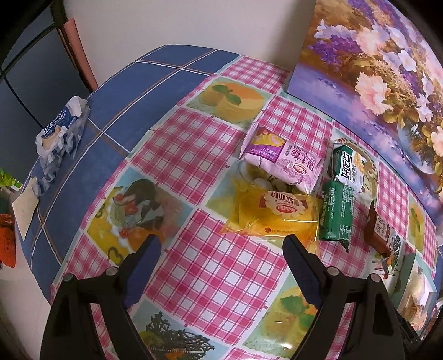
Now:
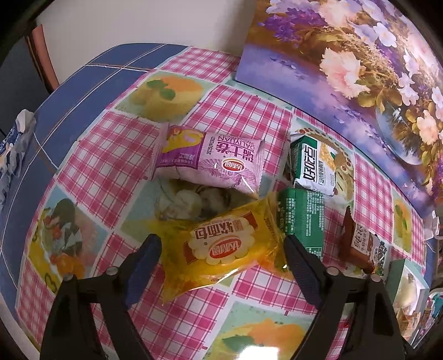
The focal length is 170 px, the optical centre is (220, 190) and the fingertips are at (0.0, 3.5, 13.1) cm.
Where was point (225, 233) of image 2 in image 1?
[288, 202]
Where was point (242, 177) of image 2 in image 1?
[303, 179]
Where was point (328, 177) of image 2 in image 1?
[358, 178]
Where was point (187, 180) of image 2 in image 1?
[263, 169]
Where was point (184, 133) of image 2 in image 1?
[271, 135]
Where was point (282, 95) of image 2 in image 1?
[324, 109]
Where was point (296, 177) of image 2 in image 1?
[336, 174]
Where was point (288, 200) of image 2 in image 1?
[331, 188]
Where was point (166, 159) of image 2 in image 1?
[255, 149]
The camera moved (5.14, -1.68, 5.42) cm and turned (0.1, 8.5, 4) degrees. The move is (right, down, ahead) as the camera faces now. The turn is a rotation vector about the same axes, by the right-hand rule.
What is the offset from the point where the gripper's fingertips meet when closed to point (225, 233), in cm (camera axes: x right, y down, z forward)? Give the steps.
Match in image 1: (288, 202)
Lens distortion: too large to triangulate
Depth by eye ≈ 11.7 cm
Right of the camera = (x − centre x) × depth ÷ focal length = (225 − 220) × 11.7 ÷ 170 = 0.3 cm
Down from the camera = (y − centre y) × depth ÷ focal length = (233 − 190) × 11.7 ÷ 170 = 3.0 cm
Offset = (right, down, depth) − fingertips = (0.3, 3.0, 11.7) − (0.0, 3.5, 13.1) = (0.3, -0.5, -1.4) cm
Between the fingers? yes
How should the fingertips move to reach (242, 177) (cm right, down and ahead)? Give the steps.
Match in image 1: (303, 179)
Lens distortion: too large to triangulate
Depth by eye ≈ 13.8 cm
Right of the camera = (x − centre x) × depth ÷ focal length = (242 − 220) × 13.8 ÷ 170 = 1.8 cm
Down from the camera = (y − centre y) × depth ÷ focal length = (177 − 190) × 13.8 ÷ 170 = -1.1 cm
Offset = (right, down, depth) − fingertips = (1.8, -1.1, 13.8) − (0.0, 3.5, 13.1) = (1.8, -4.6, 0.7) cm
Between the fingers? no
